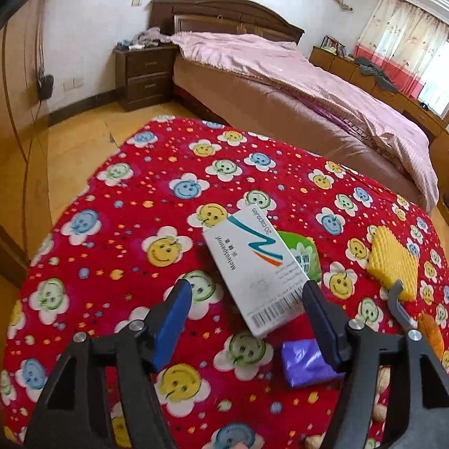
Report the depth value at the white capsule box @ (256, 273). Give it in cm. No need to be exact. 14 cm
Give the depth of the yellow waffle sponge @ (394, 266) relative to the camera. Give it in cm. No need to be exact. 19 cm
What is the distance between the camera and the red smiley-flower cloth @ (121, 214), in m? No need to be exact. 0.17 m
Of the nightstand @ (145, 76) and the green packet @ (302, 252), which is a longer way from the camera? the nightstand
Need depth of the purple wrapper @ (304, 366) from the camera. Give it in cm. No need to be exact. 12 cm
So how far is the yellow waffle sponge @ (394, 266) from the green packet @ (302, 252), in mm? 129 mm
